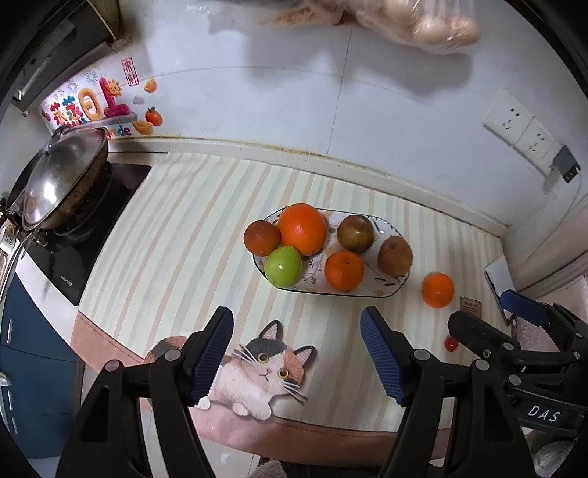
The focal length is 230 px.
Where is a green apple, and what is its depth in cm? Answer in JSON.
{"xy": [282, 266], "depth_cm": 32.0}
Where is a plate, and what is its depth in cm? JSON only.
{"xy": [376, 284], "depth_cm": 37.4}
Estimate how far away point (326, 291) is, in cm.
35.1
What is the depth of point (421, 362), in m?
0.070
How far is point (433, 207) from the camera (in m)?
0.473
